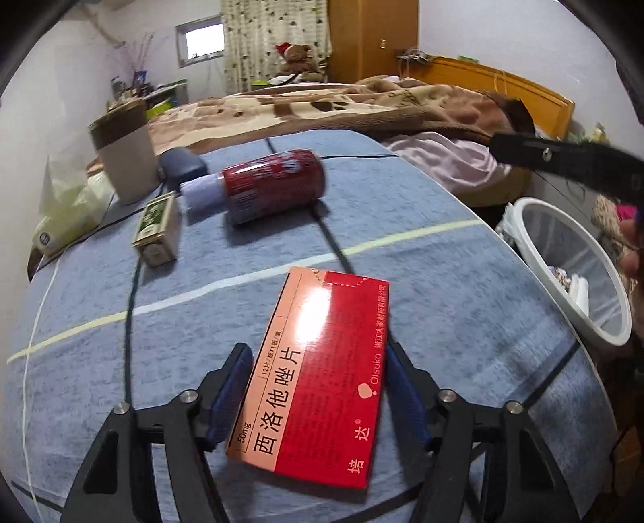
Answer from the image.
Q: depth check: point 341,282 vs point 290,480, which is farther
Tell me briefly.
A: Point 341,282 is more distant.
Q: Point 382,282 is less than 100 mm from camera, true?
A: Nope
Q: What's the camera depth reading for point 377,294? A rough figure will do. Tell me briefly.
A: Estimated at 127 mm.
Q: Check whether the distance from the camera to point 182,270 exceeds 100 mm.
A: Yep
